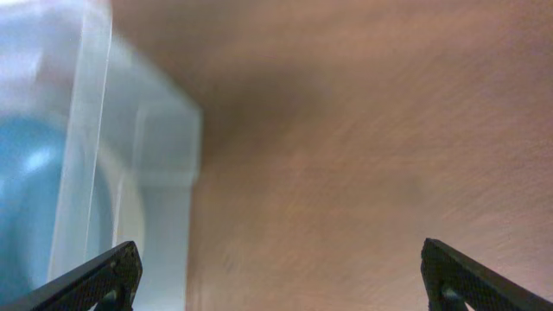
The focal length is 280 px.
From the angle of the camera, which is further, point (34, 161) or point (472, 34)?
point (34, 161)

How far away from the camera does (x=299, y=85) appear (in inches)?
9.97

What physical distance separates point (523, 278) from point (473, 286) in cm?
17.4

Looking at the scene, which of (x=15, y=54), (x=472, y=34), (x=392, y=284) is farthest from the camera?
(x=15, y=54)

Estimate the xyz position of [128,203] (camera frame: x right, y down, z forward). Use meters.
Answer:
(-0.140, 0.047, 0.269)

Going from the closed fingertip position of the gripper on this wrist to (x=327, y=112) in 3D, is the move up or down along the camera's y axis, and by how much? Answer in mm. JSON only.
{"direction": "up", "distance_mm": 71}

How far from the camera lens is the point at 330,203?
0.226 m

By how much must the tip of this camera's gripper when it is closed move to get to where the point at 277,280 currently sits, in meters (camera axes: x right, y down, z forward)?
(0.003, 0.066, 0.130)

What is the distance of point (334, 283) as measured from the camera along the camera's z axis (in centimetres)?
21.4

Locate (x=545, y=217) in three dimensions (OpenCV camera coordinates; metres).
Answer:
(0.184, 0.042, 0.189)

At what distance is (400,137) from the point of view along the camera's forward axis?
0.222 m

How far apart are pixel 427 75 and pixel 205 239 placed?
233 millimetres

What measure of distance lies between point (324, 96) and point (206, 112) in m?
0.113

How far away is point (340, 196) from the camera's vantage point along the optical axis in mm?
225

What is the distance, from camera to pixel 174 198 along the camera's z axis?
25.8 centimetres

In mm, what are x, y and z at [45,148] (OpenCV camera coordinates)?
(-203, -6, 247)

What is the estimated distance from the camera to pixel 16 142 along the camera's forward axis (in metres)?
0.245

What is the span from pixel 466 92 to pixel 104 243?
318 mm

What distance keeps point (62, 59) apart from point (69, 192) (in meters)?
0.163

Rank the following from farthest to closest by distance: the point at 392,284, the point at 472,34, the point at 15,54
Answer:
the point at 15,54 → the point at 472,34 → the point at 392,284

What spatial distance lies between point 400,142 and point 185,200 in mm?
191

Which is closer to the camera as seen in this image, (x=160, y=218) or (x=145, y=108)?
(x=160, y=218)

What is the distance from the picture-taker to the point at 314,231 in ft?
0.739

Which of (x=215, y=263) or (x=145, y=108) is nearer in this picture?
(x=215, y=263)

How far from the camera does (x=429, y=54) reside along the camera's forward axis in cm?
22.9

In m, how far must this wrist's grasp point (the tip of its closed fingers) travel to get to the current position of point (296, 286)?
0.145

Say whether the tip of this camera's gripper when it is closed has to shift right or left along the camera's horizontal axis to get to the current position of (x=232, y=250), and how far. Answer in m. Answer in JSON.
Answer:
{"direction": "left", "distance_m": 0.035}
